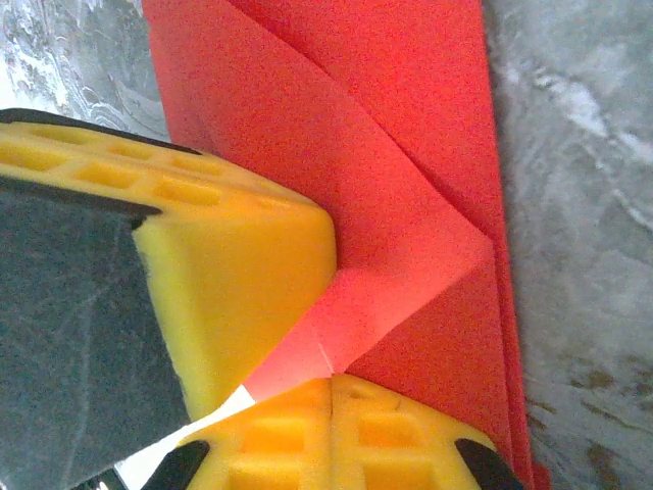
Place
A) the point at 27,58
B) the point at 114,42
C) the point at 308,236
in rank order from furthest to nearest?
1. the point at 27,58
2. the point at 114,42
3. the point at 308,236

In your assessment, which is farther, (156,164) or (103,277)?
(156,164)

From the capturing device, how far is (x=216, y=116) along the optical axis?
0.309 ft

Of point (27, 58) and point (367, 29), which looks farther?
point (27, 58)

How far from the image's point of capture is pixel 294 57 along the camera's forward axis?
0.242 ft

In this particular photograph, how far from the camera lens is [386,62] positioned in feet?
0.206

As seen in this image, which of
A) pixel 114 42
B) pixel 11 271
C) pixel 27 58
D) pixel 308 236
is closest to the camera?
pixel 11 271

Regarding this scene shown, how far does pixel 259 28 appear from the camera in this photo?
3.03 inches

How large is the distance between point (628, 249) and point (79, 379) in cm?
7.6

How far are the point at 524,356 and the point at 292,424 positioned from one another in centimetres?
4.1

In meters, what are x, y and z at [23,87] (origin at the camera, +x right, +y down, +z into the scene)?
(-0.169, -0.088, 0.219)

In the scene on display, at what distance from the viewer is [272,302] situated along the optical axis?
0.069 meters

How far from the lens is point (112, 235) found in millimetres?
50

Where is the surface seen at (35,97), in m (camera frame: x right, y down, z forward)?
(-0.156, -0.079, 0.210)

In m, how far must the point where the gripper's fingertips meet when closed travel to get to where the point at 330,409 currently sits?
0.020

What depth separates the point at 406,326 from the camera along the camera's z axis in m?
0.073

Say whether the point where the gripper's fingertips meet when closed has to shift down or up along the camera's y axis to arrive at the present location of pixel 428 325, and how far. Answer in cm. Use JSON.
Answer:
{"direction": "up", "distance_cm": 2.2}

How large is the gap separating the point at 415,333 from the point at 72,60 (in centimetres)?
17.6

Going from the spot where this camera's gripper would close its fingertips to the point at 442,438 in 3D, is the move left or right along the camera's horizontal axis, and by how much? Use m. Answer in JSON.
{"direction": "right", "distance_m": 0.017}

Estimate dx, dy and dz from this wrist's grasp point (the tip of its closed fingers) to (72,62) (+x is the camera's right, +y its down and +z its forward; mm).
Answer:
(-106, -110, 68)

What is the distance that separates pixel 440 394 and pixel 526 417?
14 mm

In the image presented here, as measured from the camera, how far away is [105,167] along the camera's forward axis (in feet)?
0.217

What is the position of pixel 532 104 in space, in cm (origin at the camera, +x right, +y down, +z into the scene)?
(2.7, -1.9, 5.3)

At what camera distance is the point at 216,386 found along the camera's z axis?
0.208ft
